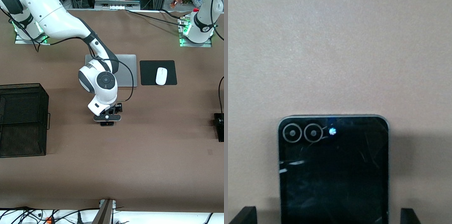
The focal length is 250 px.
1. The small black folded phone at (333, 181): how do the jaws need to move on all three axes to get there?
0.1 inches right, 0.9 inches up and 0.1 inches back.
